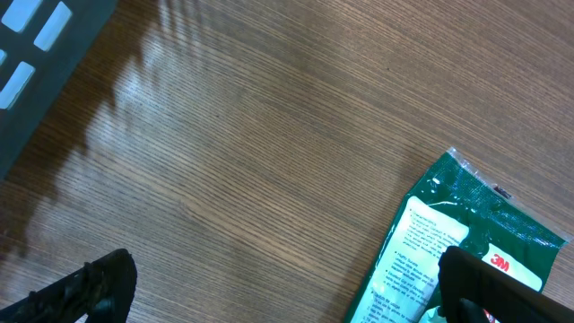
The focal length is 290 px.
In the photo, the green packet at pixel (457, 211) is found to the right of the gripper.
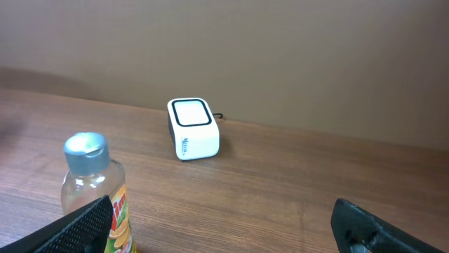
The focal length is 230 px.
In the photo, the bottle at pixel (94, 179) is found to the left of the gripper.
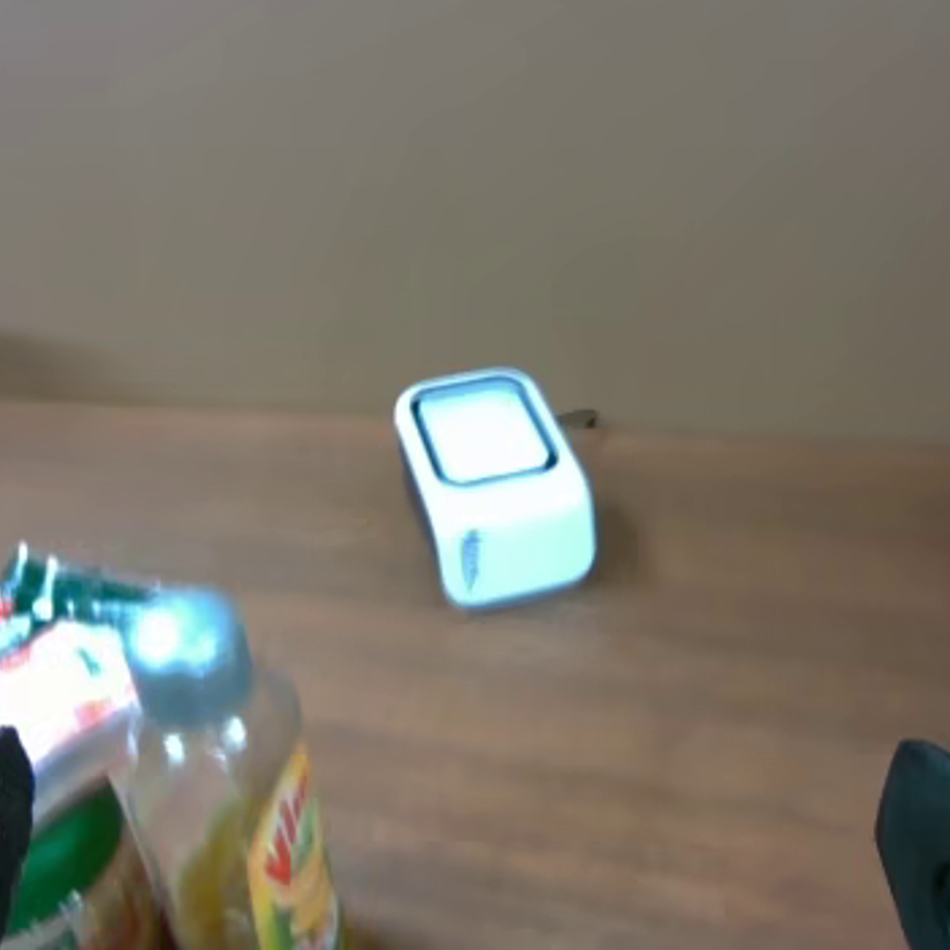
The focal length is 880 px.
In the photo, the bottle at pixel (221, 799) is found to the left of the gripper.
